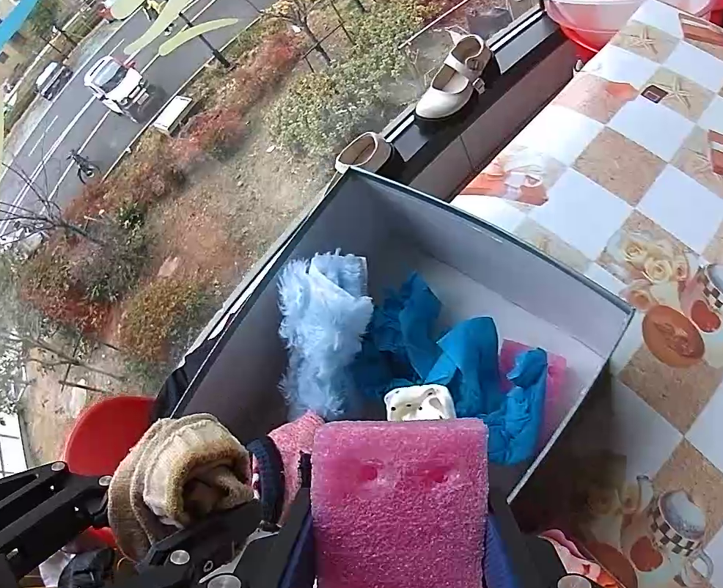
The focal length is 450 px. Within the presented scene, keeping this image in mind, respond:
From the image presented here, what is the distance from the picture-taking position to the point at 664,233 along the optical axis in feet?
0.96

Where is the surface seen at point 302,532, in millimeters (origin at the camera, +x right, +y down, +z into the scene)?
(-14, 53, 91)

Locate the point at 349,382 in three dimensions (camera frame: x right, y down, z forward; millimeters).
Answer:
(-8, 56, 286)

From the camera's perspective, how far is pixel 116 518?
0.14 metres

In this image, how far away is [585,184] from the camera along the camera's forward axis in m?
0.33

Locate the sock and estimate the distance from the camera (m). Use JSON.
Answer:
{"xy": [172, 477], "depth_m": 0.139}

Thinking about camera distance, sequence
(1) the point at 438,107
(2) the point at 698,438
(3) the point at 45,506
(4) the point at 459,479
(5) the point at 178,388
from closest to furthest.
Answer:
(4) the point at 459,479
(3) the point at 45,506
(2) the point at 698,438
(5) the point at 178,388
(1) the point at 438,107

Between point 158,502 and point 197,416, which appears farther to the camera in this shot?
point 197,416

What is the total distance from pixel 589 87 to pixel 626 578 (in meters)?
0.42

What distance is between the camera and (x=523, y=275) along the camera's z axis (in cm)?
26.7

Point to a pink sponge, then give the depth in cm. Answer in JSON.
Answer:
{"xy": [398, 536], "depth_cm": 9.7}

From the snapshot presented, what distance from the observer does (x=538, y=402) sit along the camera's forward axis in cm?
23.5

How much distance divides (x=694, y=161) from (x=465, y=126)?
67.2cm

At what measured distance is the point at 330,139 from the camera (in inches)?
55.61

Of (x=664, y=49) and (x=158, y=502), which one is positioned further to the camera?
(x=664, y=49)

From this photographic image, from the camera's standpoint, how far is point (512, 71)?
0.90 meters

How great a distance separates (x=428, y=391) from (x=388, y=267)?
0.16 metres

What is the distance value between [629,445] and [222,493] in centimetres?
25.3

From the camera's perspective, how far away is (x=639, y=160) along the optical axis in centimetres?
32.2
